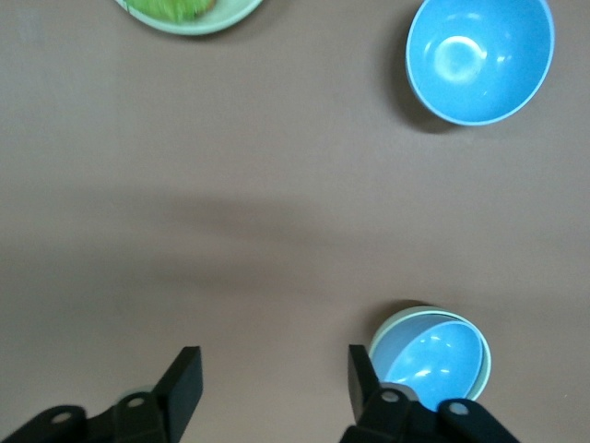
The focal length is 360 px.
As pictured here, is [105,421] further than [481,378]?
No

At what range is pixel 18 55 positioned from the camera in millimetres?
382

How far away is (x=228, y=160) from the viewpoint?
1.317ft

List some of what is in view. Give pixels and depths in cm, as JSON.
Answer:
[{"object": "blue bowl", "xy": [433, 364], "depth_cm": 41.0}]

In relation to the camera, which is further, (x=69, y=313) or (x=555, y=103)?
(x=69, y=313)

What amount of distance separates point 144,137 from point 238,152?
0.11 metres

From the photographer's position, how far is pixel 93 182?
1.340 ft

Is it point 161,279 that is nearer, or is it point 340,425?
point 161,279

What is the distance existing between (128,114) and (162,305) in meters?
0.23

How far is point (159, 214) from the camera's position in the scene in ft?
1.36

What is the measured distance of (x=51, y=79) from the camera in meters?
0.39

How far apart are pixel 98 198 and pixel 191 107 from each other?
6.02 inches

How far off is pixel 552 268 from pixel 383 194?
22.3 cm

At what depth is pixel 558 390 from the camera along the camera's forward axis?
0.45 m

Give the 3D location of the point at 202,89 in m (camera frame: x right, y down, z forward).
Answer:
(-0.104, -0.148, 0.386)

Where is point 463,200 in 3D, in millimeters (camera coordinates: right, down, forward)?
(189, -28, 407)

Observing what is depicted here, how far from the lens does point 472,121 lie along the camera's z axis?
34.6cm

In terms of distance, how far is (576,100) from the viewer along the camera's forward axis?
15.10 inches
